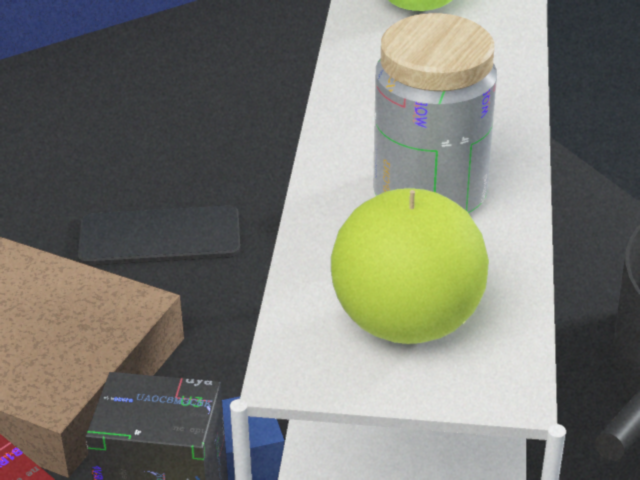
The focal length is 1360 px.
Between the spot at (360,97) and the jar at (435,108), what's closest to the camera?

The jar at (435,108)

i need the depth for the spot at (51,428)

~42.7 inches

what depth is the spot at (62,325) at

~46.4 inches

